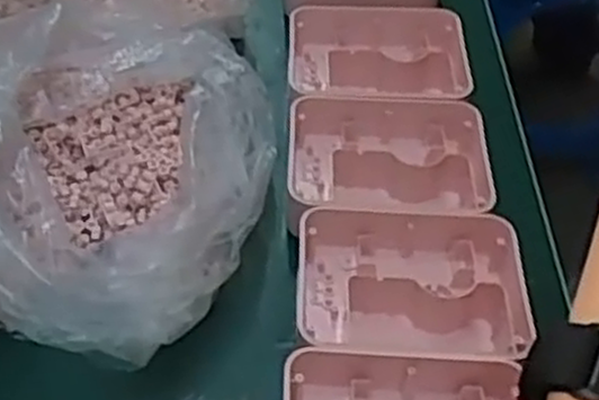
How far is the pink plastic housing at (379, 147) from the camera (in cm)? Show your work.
Edges: (289, 150), (489, 158)
True span ≈ 13.4 cm
Span in pixels = √((489 - 289)² + (158 - 150)²) = 200 px
Focal length ≈ 870 px
Depth = focal length · true span / span in pixels = 870 · 13.4 / 200 = 58.3 cm
